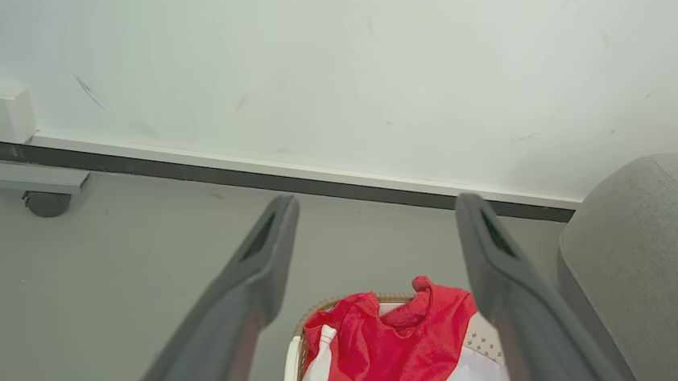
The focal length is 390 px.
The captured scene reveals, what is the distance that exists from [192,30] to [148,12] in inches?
2.73

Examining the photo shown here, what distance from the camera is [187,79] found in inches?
27.75

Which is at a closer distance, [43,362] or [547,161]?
[43,362]

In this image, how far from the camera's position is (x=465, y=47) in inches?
26.52

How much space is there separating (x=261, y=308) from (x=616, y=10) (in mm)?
820

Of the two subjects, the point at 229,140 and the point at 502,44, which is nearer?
the point at 502,44

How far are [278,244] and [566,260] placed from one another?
70.9 cm

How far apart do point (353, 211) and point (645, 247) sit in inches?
20.38

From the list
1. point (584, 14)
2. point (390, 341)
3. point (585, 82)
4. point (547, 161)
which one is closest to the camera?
point (390, 341)

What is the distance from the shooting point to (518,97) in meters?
0.74

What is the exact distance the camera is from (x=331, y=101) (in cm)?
73.7

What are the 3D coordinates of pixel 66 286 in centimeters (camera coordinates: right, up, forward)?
(-40.5, -14.3, 60.9)

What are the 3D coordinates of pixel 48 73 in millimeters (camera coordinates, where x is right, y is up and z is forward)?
(-502, 203, 692)

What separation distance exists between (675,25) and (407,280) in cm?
68.3

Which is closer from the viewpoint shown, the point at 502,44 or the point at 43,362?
the point at 43,362

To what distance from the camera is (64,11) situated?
0.63m

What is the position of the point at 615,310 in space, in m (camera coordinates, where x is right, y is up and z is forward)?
(0.404, -0.177, 0.545)

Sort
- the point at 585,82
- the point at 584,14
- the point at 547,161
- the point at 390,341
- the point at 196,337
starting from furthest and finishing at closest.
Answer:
the point at 547,161
the point at 585,82
the point at 584,14
the point at 390,341
the point at 196,337

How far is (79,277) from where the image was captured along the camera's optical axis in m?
0.62

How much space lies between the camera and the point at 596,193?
0.62m

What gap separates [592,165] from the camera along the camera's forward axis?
84.2 centimetres

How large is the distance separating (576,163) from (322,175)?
56.5 centimetres

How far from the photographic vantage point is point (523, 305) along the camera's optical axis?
0.234 feet
